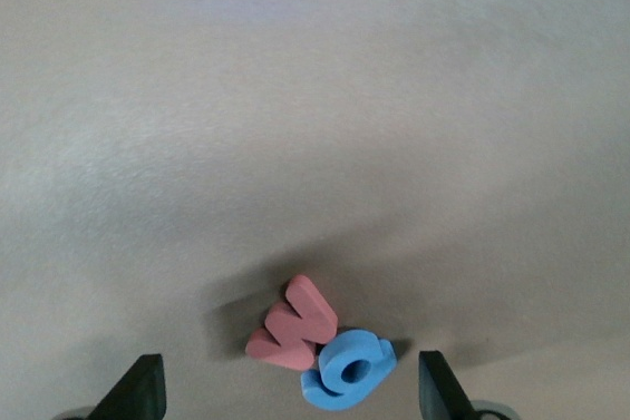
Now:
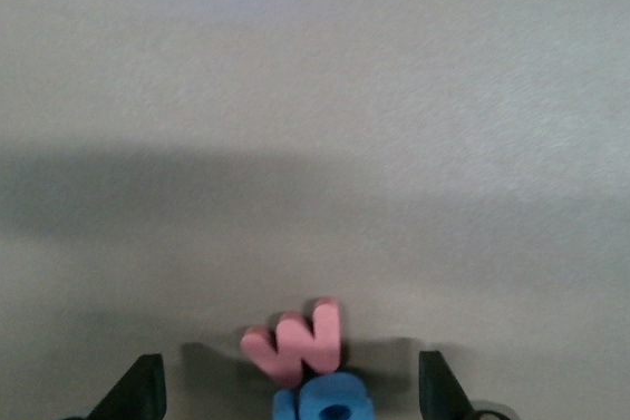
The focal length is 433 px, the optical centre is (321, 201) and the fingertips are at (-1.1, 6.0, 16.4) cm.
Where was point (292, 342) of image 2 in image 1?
[287, 330]
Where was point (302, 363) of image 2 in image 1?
[306, 342]
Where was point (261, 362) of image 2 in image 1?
[271, 359]
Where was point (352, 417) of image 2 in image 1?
[373, 368]
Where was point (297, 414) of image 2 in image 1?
[322, 385]
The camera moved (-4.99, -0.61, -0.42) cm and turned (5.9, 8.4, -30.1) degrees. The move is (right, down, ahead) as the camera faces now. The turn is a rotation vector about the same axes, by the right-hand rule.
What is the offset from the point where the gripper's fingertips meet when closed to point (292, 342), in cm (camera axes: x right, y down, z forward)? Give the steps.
Same point in image 1: (287, 330)
Lens distortion: small
With the camera's turn undone = (287, 330) rotated by (-5.9, -8.4, 30.1) degrees = (145, 329)
Shift in x = 145 − 292 = -147 px
Pixels from centre = 145 − 321 = -176 px
Depth = (focal length × move right − pixels from centre × move ahead) / shift = (433 × (-4.99) − (-176) × (-0.42)) / (-147) = (-2160.67 − 73.92) / (-147) = -2234.59 / (-147) = 15.2 cm
Right of the camera = (x − centre x) × depth / focal length = (292 − 321) × 15.2 / 433 = -1.0 cm
Down from the camera = (y − centre y) × depth / focal length = (342 − 201) × 15.2 / 433 = 4.9 cm
From the fingertips = (right, down, depth) − fingertips = (-1.0, 4.9, 15.2) − (-1.1, 6.0, 16.4) = (0.1, -1.1, -1.2) cm
Would closing now pinch that exact spot? maybe
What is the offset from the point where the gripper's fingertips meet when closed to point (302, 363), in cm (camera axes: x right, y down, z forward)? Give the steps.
Same point in image 1: (306, 342)
Lens distortion: small
With the camera's turn undone = (306, 342) rotated by (-5.9, -8.4, 30.1) degrees = (157, 350)
Shift in x = 157 − 302 = -145 px
Pixels from centre = 157 − 321 = -164 px
Depth = (focal length × move right − pixels from centre × move ahead) / shift = (433 × (-4.99) − (-164) × (-0.42)) / (-145) = (-2160.67 − 68.88) / (-145) = -2229.55 / (-145) = 15.4 cm
Right of the camera = (x − centre x) × depth / focal length = (302 − 321) × 15.4 / 433 = -0.7 cm
Down from the camera = (y − centre y) × depth / focal length = (363 − 201) × 15.4 / 433 = 5.8 cm
From the fingertips = (right, down, depth) − fingertips = (-0.7, 5.8, 15.4) − (-1.1, 6.0, 16.4) = (0.4, -0.2, -1.0) cm
Would closing now pinch that exact spot? yes
